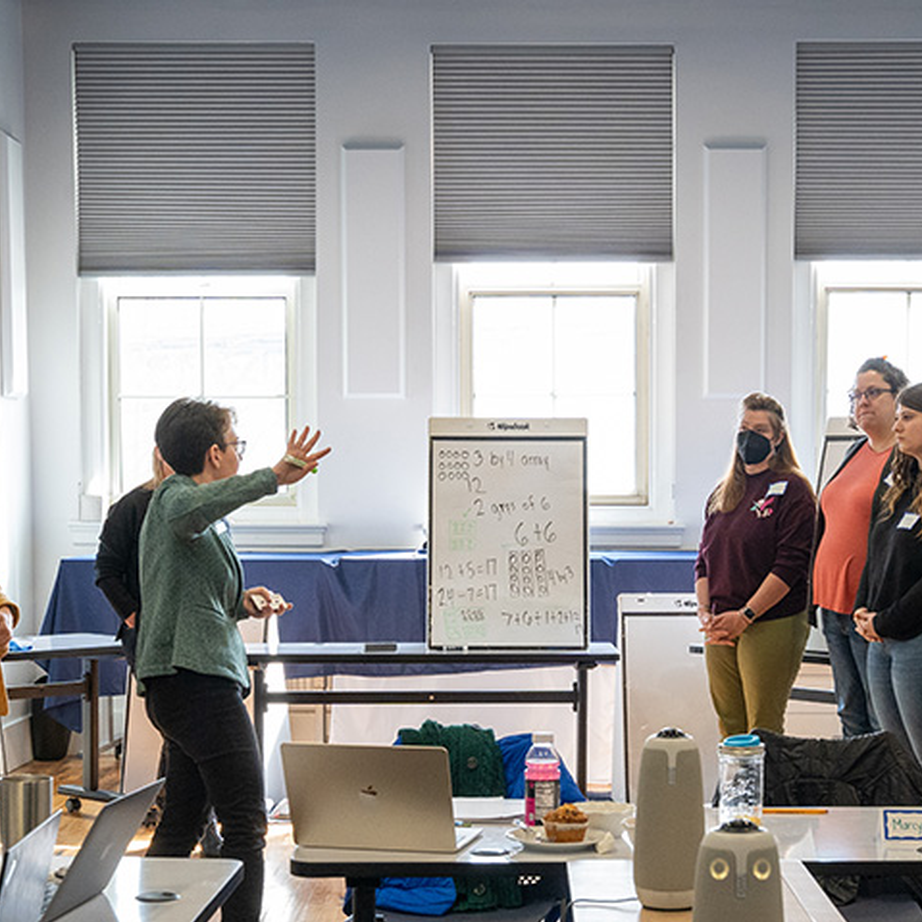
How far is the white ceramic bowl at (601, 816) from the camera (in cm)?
296.5
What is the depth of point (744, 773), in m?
3.413
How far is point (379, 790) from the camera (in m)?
2.779
